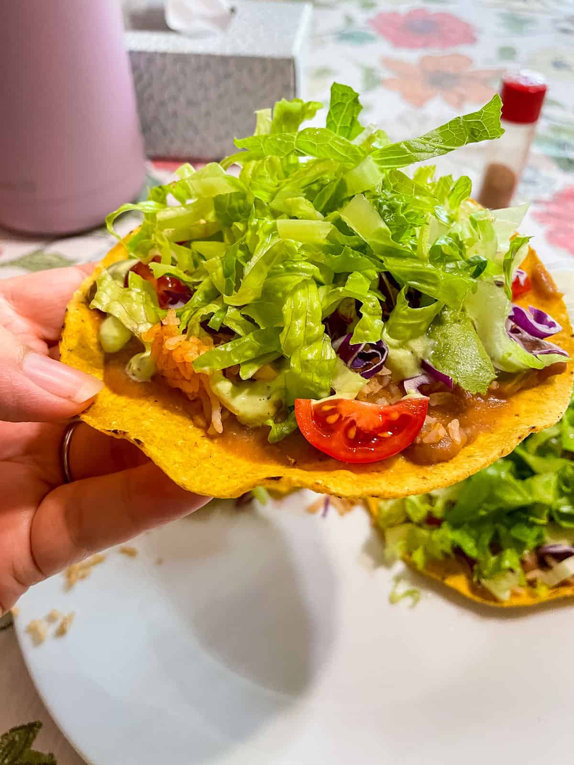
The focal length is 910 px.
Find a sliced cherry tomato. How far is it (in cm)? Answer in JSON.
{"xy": [360, 427], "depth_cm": 22.7}
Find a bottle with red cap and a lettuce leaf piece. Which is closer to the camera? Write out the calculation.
Bottle with red cap: pixel (513, 137), depth ~ 42.9 cm
Lettuce leaf piece: pixel (427, 146), depth ~ 23.9 cm
Comparison: 23.9 < 42.9
Closer: lettuce leaf piece
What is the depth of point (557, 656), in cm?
28.7
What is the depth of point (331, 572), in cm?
30.9
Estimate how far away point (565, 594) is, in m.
0.30
